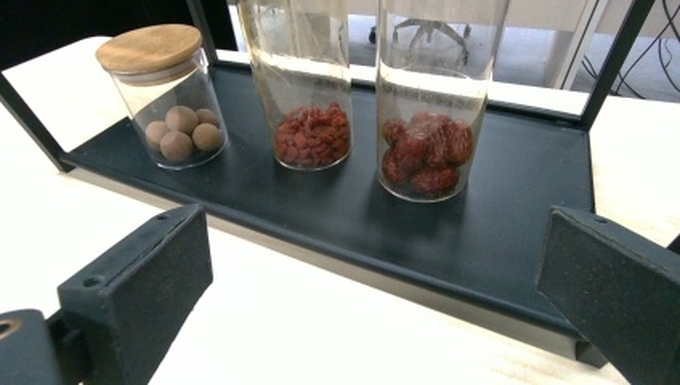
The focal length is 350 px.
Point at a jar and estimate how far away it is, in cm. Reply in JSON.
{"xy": [151, 60], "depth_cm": 21.5}
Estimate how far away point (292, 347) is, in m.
0.18
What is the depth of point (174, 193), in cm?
24.5
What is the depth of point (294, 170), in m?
0.27
